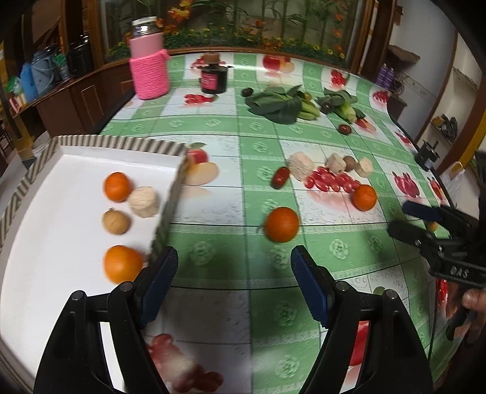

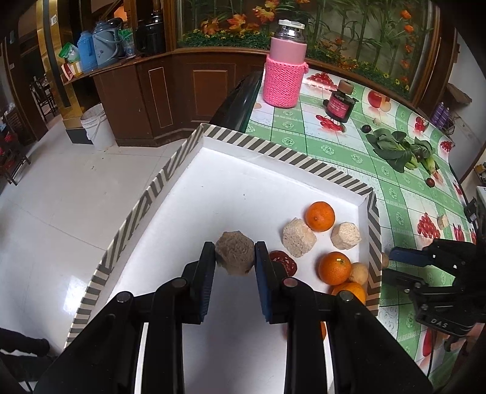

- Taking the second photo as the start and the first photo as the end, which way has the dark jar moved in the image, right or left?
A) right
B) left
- B
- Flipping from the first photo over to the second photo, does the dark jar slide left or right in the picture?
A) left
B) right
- B
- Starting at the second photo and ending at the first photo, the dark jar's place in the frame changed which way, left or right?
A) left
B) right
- A
